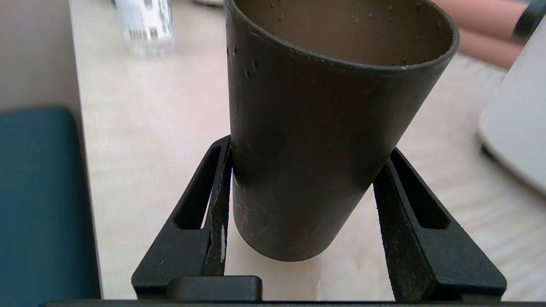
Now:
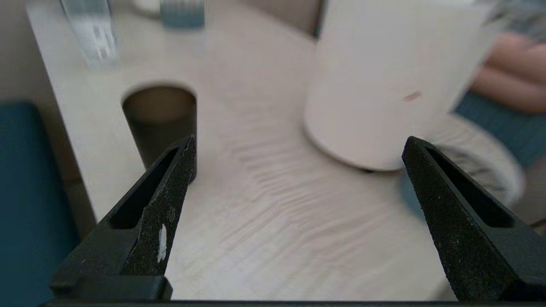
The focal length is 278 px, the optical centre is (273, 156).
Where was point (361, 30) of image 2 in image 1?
out of view
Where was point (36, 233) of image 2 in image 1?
[41, 286]
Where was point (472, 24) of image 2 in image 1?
out of view
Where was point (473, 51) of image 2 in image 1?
out of view
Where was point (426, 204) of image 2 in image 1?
on the gripper
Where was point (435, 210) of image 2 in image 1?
on the gripper
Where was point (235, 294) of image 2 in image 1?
out of view
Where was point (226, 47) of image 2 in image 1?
hidden
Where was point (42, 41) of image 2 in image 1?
[77, 25]
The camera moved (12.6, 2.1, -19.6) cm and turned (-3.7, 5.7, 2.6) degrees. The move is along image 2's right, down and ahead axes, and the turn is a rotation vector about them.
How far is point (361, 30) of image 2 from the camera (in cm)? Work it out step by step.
Match in image 1: out of view, so can't triangulate
Depth by eye ≈ 29.8 cm
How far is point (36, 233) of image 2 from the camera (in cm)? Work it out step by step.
Match in image 1: (41, 286)
Lens distortion: small
Without the rotation = (41, 286) rotated by (3.7, -5.7, -2.6) degrees = (4, 287)
Shift in y = 287 − 233 = 54 px
Pixels from centre = 287 − 156 = 131 px
Depth = (focal length × move down − pixels from centre × move ahead) ÷ shift = (278 × 2.1 − 131 × (-19.6)) ÷ 54 = (583.8 − (-2567.6)) ÷ 54 = 3151.4 ÷ 54 = 58.4 cm
